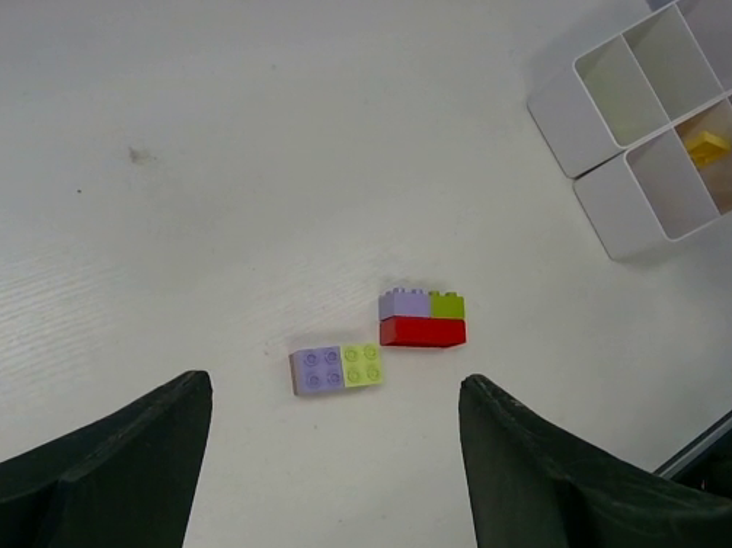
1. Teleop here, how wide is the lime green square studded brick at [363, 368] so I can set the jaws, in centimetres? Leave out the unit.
2.9
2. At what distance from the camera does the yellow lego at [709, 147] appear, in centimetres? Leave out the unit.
52.1
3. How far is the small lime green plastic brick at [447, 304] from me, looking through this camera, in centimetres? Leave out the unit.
46.0
